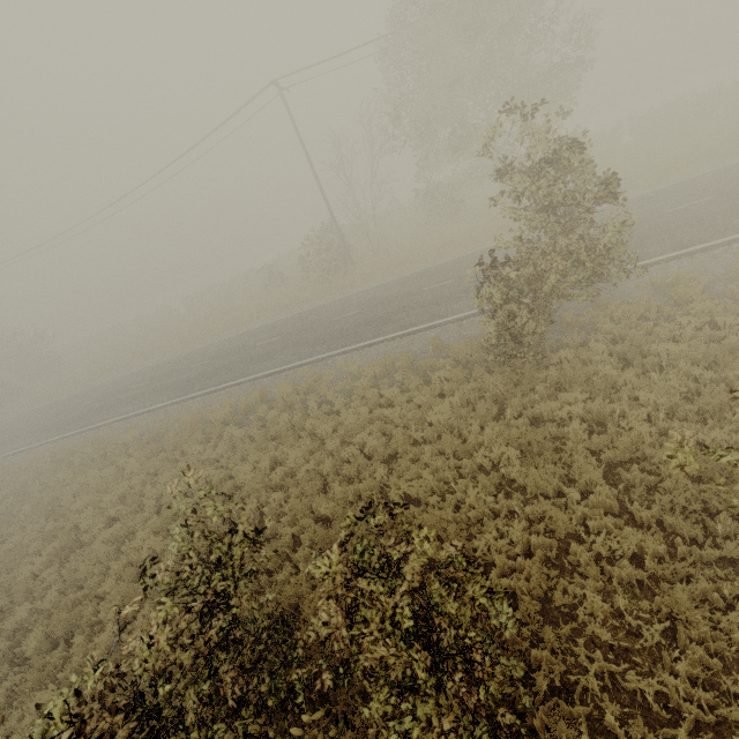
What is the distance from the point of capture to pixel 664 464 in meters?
6.85

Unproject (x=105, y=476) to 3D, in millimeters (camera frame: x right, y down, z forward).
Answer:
(-11135, 4508, 15594)

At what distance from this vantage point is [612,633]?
5.39m

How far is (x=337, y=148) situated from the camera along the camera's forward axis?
24922mm

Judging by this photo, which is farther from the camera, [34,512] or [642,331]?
[34,512]

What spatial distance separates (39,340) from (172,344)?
20.0 m

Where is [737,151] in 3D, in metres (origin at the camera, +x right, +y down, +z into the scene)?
(17.48, -10.35, 17.56)

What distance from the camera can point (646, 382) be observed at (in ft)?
27.2

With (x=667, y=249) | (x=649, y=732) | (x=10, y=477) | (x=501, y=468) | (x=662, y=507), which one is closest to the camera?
(x=649, y=732)

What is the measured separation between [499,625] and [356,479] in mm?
6407

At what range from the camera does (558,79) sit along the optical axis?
18.9 meters

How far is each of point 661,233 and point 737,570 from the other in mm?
12450

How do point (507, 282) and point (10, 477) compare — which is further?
point (10, 477)

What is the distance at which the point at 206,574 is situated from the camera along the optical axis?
190 inches

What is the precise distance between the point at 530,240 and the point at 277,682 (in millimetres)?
9725

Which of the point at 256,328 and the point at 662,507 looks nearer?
the point at 662,507

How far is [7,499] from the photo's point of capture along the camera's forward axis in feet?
54.7

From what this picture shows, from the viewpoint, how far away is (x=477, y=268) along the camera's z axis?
30.3 feet

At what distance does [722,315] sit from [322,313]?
16717 millimetres

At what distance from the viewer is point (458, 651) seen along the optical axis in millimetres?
4047

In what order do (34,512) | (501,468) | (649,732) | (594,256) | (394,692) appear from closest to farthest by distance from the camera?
(394,692) < (649,732) < (501,468) < (594,256) < (34,512)

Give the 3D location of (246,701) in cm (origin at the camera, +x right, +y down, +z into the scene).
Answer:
(-168, 454, 505)
